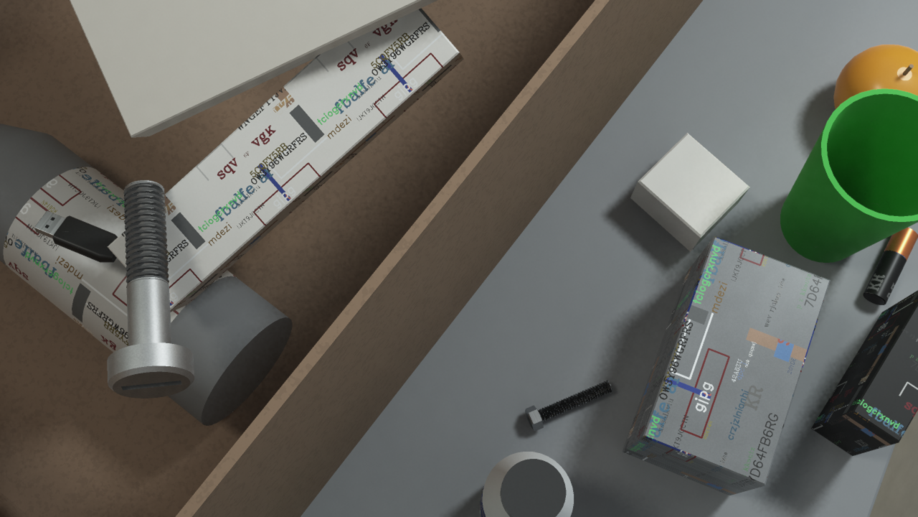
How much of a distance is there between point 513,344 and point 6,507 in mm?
306

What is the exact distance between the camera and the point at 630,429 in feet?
2.028

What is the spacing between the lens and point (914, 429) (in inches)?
51.86

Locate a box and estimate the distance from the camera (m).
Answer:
(727, 368), 0.557 m

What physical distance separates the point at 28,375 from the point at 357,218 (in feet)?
0.722

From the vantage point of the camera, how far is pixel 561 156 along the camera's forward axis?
1.991ft

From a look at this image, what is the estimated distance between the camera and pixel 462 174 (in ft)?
1.427

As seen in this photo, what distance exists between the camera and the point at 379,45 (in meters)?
0.509

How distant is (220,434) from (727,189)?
13.32 inches

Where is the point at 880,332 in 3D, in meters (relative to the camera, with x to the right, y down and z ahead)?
(0.247, 0.044, 0.612)

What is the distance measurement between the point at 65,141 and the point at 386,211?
21.4cm

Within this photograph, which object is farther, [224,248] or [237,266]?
[237,266]

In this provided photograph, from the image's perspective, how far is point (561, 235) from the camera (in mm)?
658

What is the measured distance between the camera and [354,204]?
0.661 m

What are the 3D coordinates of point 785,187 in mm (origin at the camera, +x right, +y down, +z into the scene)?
(209, -45, 667)

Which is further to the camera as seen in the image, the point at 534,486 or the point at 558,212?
the point at 558,212

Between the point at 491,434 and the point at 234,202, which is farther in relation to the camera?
the point at 491,434

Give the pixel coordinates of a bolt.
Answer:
[148,304]

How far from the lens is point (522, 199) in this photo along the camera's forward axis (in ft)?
1.916
